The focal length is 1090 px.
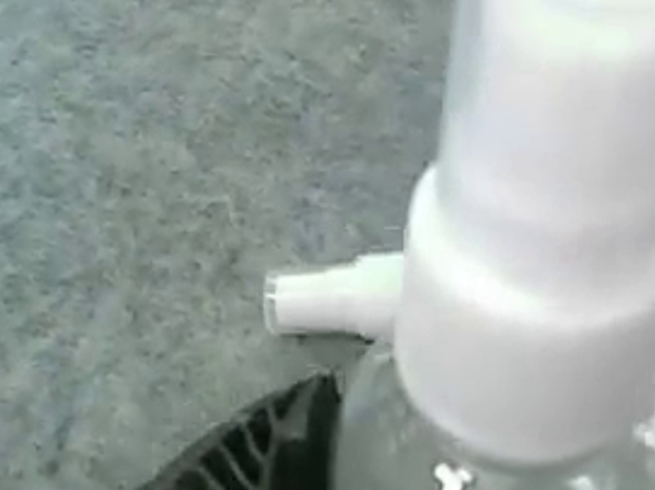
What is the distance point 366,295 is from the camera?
0.936 ft

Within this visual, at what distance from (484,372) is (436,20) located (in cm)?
25.6

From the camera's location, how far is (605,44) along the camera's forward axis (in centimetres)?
8.5

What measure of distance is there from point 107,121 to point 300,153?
0.198ft

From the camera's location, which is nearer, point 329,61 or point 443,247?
point 443,247

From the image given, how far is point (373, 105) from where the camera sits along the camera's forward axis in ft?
1.081

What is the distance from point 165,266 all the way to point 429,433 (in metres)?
0.194

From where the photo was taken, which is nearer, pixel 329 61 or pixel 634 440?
pixel 634 440

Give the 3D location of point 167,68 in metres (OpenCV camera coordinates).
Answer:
(-0.050, -0.055, 0.346)

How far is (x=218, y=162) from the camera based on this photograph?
1.058 feet

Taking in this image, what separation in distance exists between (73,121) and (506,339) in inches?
10.04

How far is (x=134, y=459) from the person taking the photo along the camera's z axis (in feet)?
0.897

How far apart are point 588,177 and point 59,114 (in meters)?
0.269

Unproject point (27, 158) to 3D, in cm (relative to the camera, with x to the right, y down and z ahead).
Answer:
(-8.7, -2.6, 33.1)

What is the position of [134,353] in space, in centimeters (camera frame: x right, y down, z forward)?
(-4.9, 2.8, 29.0)

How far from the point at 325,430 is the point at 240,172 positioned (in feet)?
0.643

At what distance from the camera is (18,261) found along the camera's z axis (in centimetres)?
31.0

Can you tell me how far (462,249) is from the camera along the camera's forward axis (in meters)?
0.105

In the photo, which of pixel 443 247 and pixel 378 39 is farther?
pixel 378 39

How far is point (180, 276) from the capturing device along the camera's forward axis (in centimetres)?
30.2

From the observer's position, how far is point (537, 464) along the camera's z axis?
0.378ft
